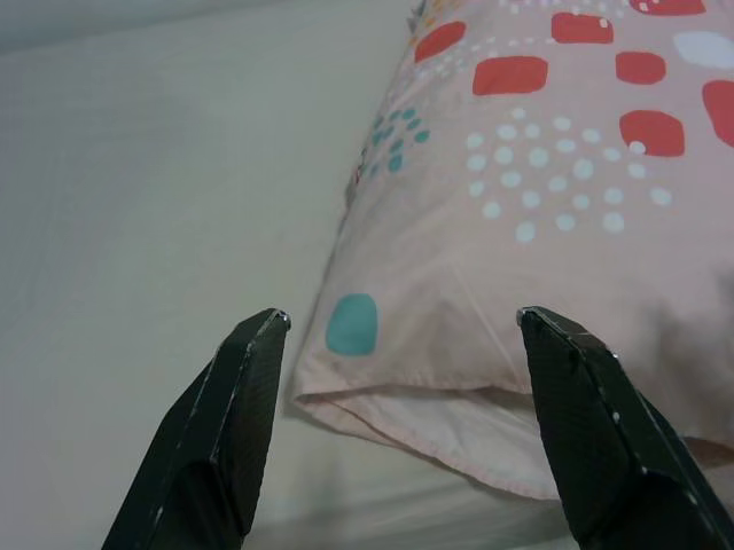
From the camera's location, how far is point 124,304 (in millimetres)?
448

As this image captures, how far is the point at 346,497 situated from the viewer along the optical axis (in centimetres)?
33.2

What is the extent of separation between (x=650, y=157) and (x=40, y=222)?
1.978ft

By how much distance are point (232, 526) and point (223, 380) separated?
0.024 m

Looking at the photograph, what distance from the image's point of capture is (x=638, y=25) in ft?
1.309

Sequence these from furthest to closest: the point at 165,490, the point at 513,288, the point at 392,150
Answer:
the point at 392,150
the point at 513,288
the point at 165,490

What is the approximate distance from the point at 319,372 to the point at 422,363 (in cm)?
6.8

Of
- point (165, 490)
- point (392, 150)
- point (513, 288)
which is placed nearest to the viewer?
point (165, 490)

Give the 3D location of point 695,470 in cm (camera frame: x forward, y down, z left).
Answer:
(6.5, 2.8, -4.6)

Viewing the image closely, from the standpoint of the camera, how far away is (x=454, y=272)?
0.296 metres

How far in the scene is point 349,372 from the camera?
0.307 meters

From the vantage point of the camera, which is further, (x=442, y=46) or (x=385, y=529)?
(x=442, y=46)

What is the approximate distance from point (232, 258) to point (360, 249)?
18.4cm

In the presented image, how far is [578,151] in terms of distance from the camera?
322mm

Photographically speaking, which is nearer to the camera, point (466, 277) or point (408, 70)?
point (466, 277)

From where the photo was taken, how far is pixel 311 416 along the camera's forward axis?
0.364 m

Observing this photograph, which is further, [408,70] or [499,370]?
[408,70]

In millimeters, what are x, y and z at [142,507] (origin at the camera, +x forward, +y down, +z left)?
(61, 31, 30)

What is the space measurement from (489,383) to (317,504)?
0.152m

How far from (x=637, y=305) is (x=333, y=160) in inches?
14.10

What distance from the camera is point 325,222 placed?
0.477 meters

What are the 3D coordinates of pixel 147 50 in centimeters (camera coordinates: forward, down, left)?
(76.8, -37.1, 37.0)

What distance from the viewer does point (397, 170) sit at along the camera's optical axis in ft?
1.186
